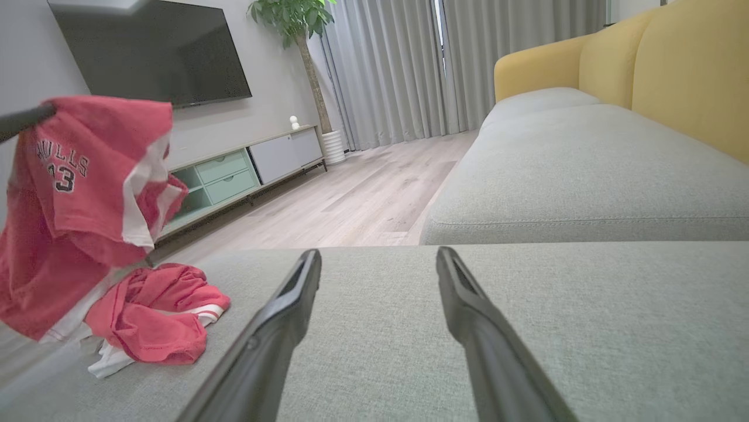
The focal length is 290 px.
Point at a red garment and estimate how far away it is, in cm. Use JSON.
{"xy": [160, 337], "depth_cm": 28.3}
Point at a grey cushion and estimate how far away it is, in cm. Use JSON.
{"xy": [581, 173], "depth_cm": 51.4}
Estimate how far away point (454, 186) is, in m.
0.652
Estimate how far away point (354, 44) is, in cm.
339.3
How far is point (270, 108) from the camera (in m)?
2.846
